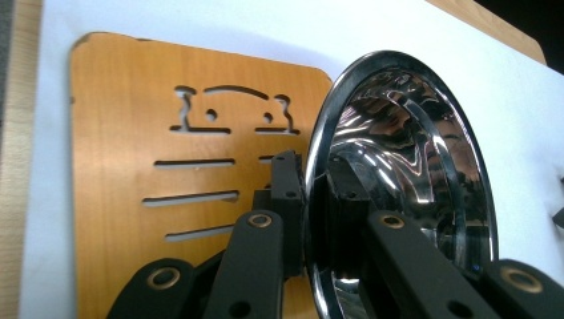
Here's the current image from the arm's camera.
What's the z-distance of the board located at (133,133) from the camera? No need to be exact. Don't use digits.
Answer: One hundred eighteen millimetres
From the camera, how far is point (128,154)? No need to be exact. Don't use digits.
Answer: One hundred fifteen millimetres
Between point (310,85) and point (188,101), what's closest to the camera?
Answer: Point (188,101)
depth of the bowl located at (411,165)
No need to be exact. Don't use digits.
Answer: One hundred eighty-two millimetres
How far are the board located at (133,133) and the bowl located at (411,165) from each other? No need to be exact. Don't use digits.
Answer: One hundred fifty-seven millimetres
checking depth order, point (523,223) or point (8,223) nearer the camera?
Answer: Point (8,223)
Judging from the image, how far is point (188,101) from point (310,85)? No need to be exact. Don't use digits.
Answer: Seventy-six millimetres
